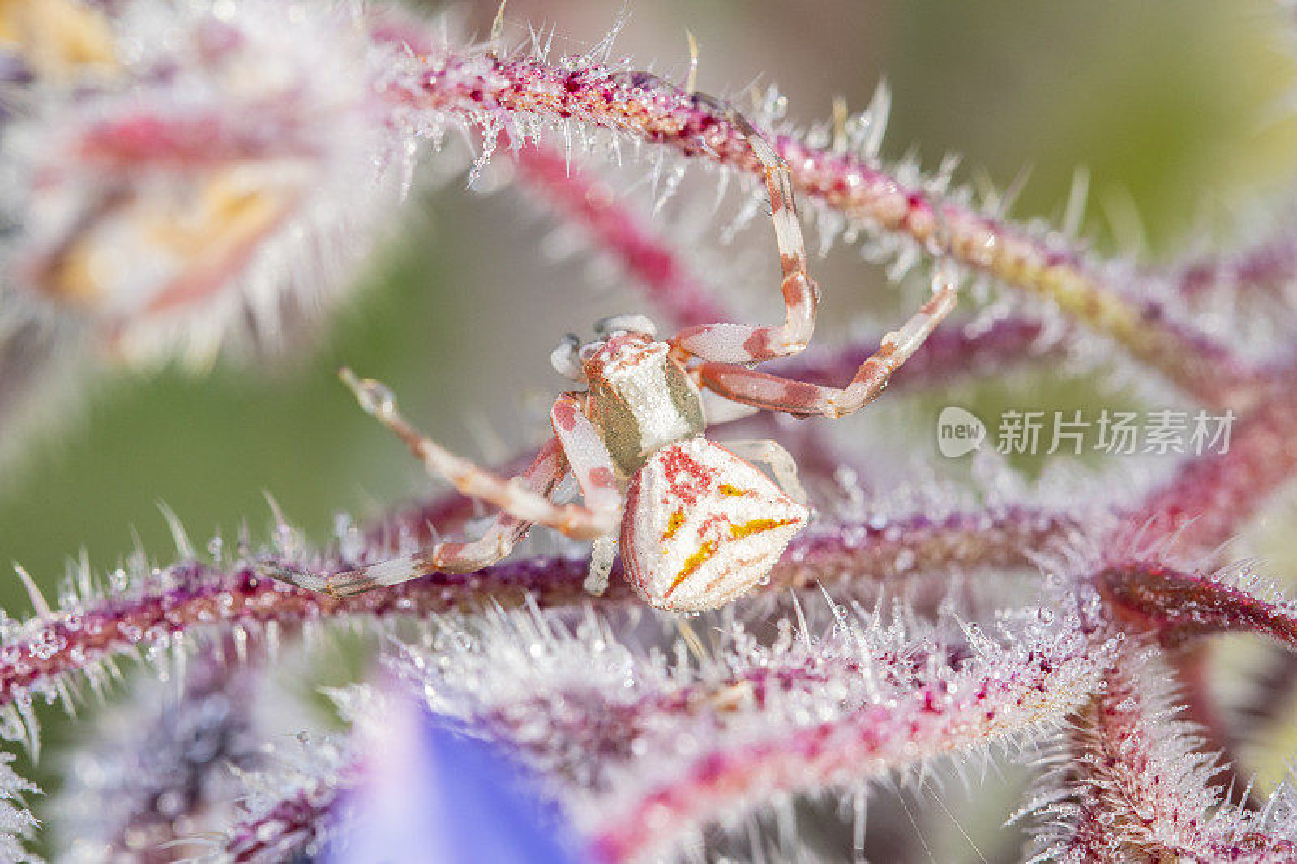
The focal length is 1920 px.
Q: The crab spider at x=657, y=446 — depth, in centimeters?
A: About 3.8 centimeters
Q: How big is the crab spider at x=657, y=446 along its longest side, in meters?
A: About 0.014 meters
